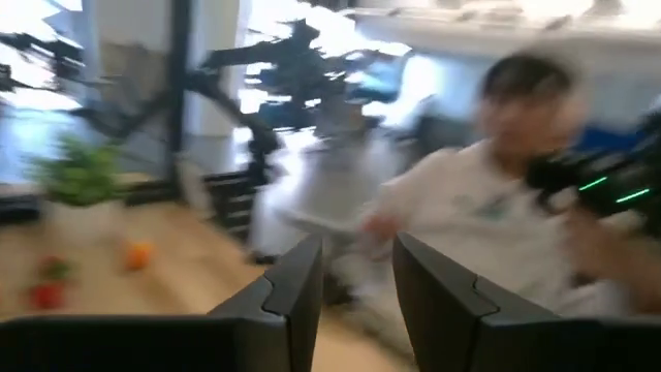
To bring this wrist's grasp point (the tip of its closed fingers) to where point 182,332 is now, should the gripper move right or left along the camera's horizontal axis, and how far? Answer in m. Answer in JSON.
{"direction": "left", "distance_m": 0.026}

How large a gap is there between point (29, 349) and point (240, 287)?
46.8 centimetres

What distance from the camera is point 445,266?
0.080 metres

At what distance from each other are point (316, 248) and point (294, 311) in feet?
0.100

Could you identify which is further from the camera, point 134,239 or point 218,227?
point 218,227

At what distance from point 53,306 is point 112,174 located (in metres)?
0.206

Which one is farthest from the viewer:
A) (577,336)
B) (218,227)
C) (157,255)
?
(218,227)

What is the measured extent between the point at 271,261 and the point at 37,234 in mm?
343

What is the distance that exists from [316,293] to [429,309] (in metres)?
0.027

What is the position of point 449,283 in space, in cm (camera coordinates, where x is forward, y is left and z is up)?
(7.1, -2.5, -2.0)

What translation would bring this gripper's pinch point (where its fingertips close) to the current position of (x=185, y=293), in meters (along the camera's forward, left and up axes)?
(0.327, 0.204, -0.118)

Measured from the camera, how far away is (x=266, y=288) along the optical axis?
0.067 m

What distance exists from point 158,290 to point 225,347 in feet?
1.523

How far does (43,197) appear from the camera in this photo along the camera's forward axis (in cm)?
46.0

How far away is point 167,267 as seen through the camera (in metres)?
0.482

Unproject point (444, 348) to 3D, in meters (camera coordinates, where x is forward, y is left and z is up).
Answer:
(0.070, -0.024, -0.034)

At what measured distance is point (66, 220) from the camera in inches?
18.67

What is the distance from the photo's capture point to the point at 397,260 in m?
0.100

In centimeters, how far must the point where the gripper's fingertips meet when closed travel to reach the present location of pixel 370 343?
36.3

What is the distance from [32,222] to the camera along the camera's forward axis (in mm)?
511

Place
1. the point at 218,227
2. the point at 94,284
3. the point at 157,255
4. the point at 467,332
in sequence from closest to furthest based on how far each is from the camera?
1. the point at 467,332
2. the point at 94,284
3. the point at 157,255
4. the point at 218,227

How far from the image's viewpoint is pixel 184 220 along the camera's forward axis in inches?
24.53

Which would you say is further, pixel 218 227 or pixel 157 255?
pixel 218 227

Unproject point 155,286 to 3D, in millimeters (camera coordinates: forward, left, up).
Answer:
(438, 233, -128)

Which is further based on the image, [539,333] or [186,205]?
[186,205]

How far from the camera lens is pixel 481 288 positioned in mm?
68

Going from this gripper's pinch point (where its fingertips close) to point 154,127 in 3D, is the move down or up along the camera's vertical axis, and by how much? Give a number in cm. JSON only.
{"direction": "up", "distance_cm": 14.5}
